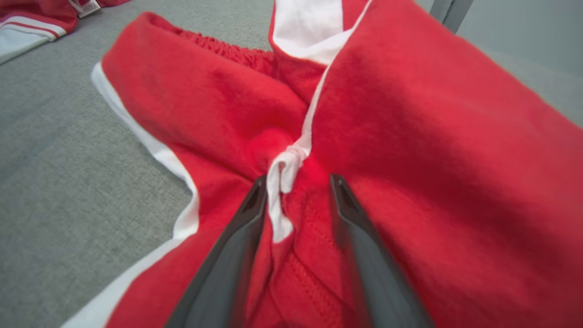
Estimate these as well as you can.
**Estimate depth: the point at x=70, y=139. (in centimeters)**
The depth is 13.3 centimetres.

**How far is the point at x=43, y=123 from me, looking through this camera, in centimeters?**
The point at x=43, y=123 sits about 14.0 centimetres away.

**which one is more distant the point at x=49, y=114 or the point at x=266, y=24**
The point at x=266, y=24 is further.

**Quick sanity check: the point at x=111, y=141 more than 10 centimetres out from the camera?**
Yes

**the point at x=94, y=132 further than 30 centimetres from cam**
No

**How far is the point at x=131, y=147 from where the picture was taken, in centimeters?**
12.8 centimetres or so.

